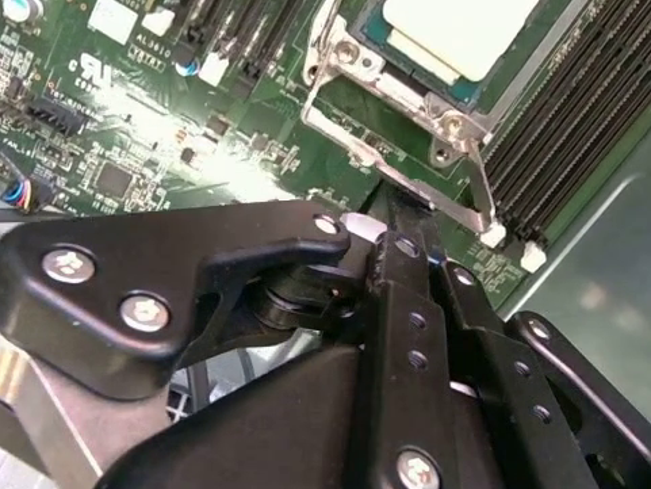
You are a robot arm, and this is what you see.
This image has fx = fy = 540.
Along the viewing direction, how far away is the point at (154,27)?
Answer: 0.168 m.
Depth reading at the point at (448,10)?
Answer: 0.175 m.
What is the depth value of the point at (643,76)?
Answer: 0.190 m.
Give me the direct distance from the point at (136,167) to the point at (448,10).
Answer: 0.127 m.
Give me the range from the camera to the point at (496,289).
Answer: 0.230 m.
